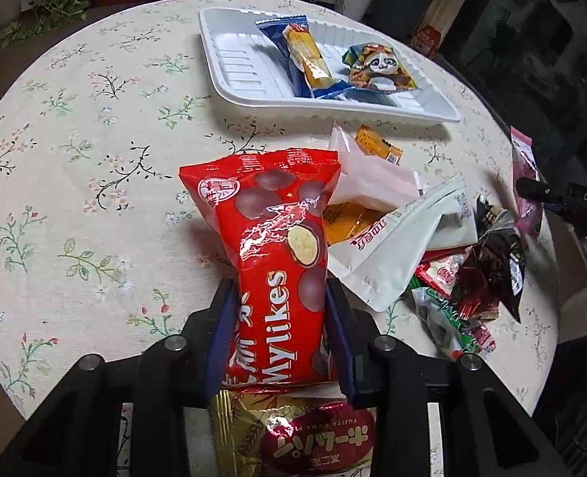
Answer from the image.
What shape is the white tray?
The tray is a rectangle with rounded corners.
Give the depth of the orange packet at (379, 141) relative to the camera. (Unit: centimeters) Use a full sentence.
Seen from the camera, the orange packet at (379, 141) lies at a depth of 27.3 cm.
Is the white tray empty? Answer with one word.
No
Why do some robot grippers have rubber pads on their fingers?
Rubber pads add friction, so objects are less likely to slip out.
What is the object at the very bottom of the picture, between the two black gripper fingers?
It is a shiny gold packet with a dark red label.
